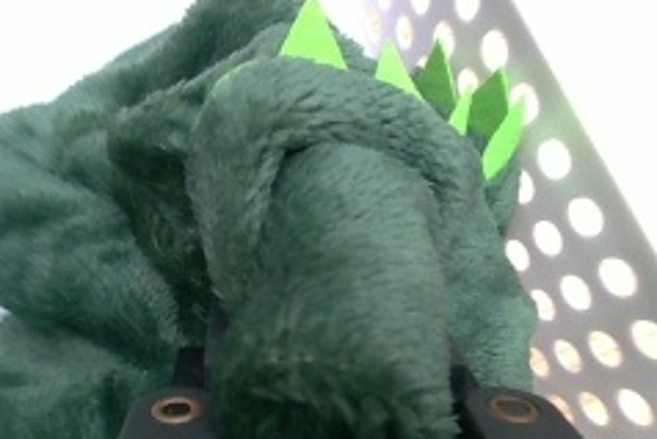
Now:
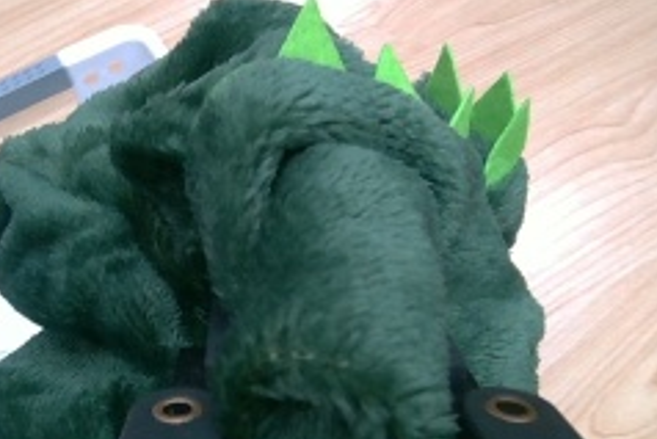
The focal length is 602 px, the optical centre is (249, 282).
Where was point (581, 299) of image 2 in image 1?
out of view
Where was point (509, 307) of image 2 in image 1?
moved
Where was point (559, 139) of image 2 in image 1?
out of view
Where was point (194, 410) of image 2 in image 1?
on the gripper
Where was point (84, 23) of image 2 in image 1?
out of view
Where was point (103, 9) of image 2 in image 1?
out of view
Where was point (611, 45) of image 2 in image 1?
out of view
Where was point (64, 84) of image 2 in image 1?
out of view
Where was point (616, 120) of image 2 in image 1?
out of view
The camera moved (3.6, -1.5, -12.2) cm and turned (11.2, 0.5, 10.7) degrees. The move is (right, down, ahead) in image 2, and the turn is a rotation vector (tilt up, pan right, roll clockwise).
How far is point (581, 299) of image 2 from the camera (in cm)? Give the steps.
In image 1: out of view, so can't triangulate
Depth by eye ≈ 31.3 cm
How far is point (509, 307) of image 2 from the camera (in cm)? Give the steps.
In image 1: it moved, so can't triangulate
Depth by eye ≈ 10.6 cm
